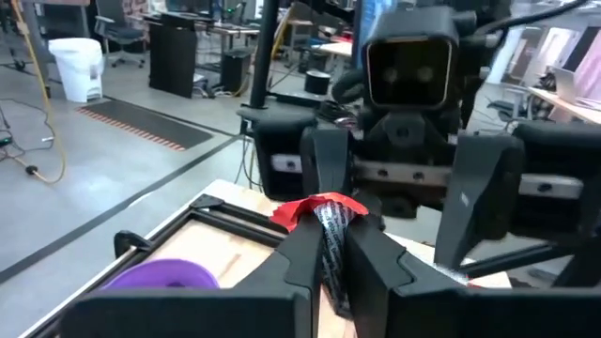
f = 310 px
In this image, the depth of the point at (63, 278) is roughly 1.5 metres.
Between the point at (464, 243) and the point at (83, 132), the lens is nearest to the point at (464, 243).
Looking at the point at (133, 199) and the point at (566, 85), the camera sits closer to the point at (133, 199).
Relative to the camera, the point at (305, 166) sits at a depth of 0.2 metres.
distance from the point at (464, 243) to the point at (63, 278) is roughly 1.9 metres
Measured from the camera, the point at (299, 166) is 0.2 metres away.
